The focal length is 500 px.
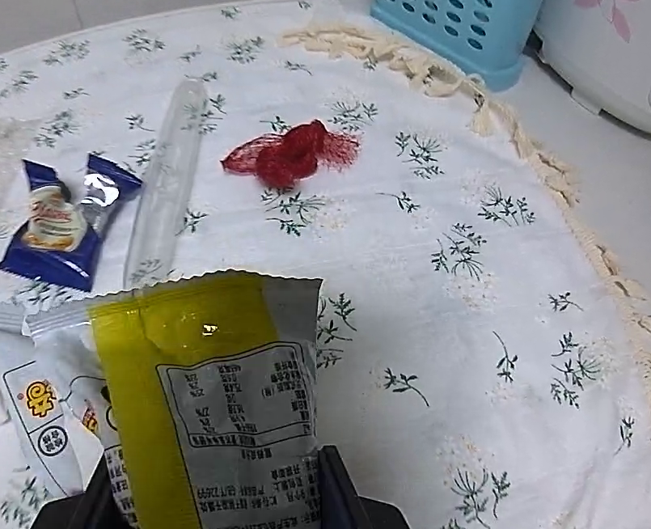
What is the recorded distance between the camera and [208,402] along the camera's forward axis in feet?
0.337

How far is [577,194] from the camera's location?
0.355 m

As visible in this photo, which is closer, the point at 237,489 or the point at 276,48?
the point at 237,489

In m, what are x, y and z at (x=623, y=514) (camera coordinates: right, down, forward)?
(0.183, 0.132, 0.228)

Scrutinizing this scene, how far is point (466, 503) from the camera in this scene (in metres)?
0.228

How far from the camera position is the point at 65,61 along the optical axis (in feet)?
1.357

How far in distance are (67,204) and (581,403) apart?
34.7 centimetres

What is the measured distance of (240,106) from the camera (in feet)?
1.238

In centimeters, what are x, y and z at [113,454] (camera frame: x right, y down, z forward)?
(-4.2, 3.8, 8.9)

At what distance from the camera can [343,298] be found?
0.948ft

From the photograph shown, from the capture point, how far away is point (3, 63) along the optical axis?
1.342ft

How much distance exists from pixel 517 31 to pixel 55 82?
1.364 ft

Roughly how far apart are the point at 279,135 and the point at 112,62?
194 millimetres

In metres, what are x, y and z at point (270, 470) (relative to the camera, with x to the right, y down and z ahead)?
(-0.011, 0.044, 0.101)

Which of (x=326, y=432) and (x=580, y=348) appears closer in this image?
(x=326, y=432)

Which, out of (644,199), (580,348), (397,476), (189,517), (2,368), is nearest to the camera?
(189,517)

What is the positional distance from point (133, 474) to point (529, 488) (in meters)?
0.226

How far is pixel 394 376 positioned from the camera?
265 mm

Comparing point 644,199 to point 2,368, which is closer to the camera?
point 2,368

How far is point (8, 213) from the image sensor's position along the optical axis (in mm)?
306

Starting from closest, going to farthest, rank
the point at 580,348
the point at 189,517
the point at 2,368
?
the point at 189,517
the point at 2,368
the point at 580,348

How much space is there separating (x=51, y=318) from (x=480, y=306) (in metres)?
0.248

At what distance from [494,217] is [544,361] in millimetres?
105
